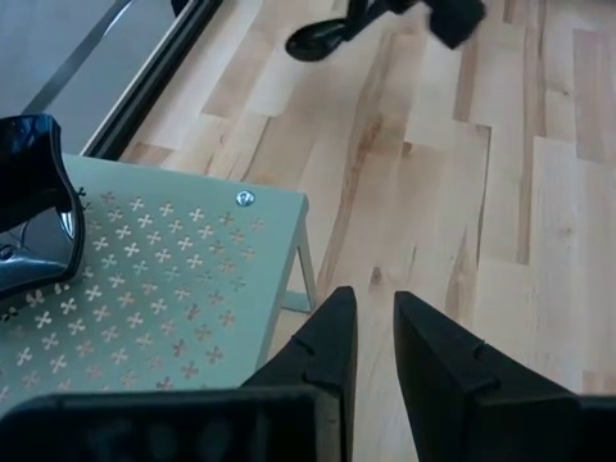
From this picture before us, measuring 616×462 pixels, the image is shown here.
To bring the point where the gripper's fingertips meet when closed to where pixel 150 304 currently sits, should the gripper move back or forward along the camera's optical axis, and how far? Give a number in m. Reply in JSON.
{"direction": "forward", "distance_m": 0.081}

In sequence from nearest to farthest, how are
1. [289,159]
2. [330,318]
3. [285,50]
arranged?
[330,318], [289,159], [285,50]

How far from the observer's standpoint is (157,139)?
0.44m

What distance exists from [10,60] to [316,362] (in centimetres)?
231.4

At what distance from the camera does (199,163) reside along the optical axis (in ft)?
1.38

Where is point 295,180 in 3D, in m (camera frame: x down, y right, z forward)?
(-0.049, -0.011, 0.406)

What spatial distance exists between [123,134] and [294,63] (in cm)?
20.3

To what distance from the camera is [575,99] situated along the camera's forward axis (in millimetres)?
439

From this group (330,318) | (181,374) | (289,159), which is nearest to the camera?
(330,318)

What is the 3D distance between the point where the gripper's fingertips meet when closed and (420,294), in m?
0.25

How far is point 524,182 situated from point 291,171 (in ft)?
0.74

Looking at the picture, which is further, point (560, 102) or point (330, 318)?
point (560, 102)

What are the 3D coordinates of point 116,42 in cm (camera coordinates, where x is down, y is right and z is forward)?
(-78.3, -79.5, 179.2)

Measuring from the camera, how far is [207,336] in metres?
0.18

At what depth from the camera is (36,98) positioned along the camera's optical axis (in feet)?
5.71

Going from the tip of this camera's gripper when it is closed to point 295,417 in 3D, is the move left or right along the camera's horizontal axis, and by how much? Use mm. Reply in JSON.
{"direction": "left", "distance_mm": 20}

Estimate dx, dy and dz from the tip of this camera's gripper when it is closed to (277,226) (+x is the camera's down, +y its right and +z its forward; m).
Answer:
(-0.022, -0.033, 0.096)

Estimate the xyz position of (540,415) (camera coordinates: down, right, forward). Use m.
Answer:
(0.019, 0.024, 0.041)

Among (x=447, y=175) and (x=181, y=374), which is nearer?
(x=181, y=374)

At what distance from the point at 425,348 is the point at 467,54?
1.639 ft

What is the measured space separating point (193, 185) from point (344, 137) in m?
0.24

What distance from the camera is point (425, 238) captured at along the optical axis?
0.37m

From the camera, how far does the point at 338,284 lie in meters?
0.35

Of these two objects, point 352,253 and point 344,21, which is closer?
point 352,253

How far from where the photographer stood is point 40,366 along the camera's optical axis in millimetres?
179

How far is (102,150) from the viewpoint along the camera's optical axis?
416 millimetres

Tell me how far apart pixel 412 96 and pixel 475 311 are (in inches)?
9.76
